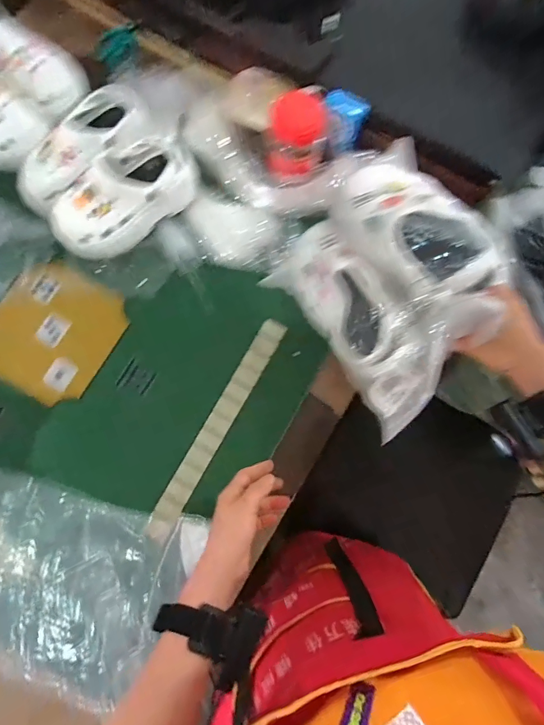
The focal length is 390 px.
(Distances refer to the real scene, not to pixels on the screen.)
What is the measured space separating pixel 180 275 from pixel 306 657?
1.938 feet

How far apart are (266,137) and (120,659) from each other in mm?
874

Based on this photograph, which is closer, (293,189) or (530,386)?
(530,386)

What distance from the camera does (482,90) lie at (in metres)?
0.823

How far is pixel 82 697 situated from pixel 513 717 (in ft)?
2.061

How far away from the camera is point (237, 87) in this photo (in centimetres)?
76.5

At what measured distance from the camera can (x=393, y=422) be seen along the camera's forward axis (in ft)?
1.524

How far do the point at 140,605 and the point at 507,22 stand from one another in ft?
3.838

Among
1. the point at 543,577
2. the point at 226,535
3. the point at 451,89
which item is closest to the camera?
the point at 226,535

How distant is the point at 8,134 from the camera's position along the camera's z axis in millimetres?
695

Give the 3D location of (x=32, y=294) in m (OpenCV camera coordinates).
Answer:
(-0.418, -0.116, 0.677)

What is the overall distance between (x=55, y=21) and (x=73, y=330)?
0.656 metres

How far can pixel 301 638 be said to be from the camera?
1.384 feet

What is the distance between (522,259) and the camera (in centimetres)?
64.2

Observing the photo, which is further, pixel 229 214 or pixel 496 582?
pixel 496 582

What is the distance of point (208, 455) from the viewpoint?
639 mm

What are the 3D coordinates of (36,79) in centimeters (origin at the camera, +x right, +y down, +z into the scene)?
(-42.8, -50.9, 71.5)

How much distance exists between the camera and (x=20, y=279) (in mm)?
675

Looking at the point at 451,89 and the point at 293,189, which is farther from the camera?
the point at 451,89

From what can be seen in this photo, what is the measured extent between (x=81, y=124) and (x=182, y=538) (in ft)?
2.245

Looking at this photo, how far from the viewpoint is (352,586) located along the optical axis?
1.624ft

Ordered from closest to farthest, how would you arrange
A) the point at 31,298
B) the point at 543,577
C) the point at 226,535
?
the point at 226,535 < the point at 31,298 < the point at 543,577

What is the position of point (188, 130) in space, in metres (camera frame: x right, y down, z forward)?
(-0.163, -0.451, 0.771)
